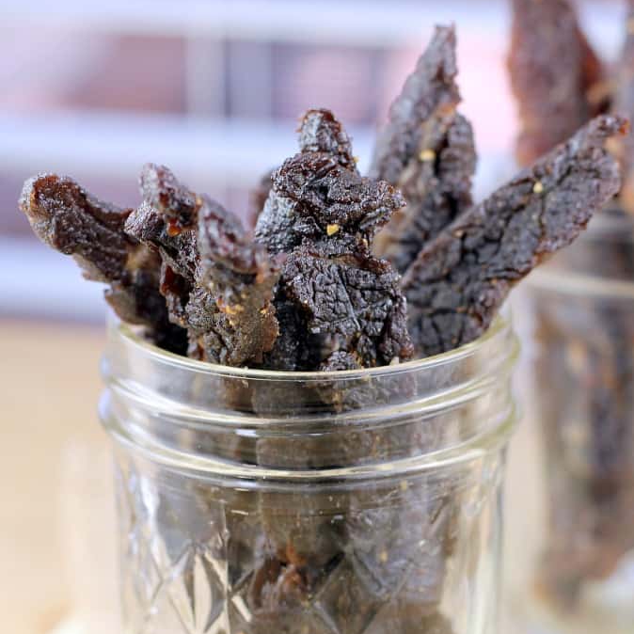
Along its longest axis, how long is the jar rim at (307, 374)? 68mm
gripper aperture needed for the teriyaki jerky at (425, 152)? 19mm
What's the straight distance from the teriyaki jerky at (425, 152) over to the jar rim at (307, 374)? 61mm
